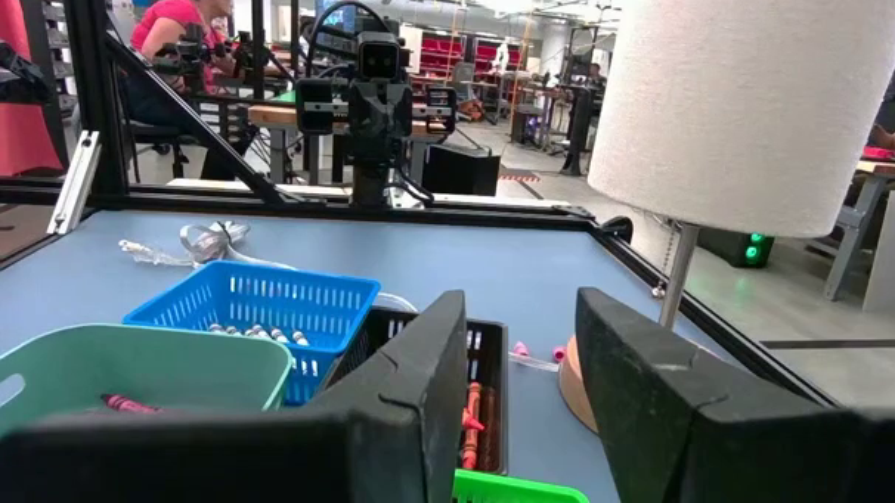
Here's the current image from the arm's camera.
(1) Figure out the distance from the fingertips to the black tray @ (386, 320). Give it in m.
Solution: Estimated at 0.291 metres.
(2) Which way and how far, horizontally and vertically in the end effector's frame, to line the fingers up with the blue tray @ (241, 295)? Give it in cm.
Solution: The in-plane displacement from the gripper axis to the blue tray @ (241, 295) amounts to 22.0 centimetres to the left and 14.6 centimetres down.
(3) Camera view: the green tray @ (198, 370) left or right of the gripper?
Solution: Left!
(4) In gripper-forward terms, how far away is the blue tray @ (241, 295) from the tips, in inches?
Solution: 11.4 inches in the pointing direction.
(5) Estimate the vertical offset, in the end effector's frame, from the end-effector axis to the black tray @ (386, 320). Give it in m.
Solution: The up/down move of the end effector in its own frame that lines it up with the black tray @ (386, 320) is 0.142 metres down.
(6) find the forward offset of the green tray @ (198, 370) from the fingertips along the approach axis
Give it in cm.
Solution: Approximately 17.1 centimetres.
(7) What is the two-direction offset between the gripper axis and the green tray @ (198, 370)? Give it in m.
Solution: To center the green tray @ (198, 370) on the tool axis, the gripper moves 0.193 metres to the left and 0.139 metres down.
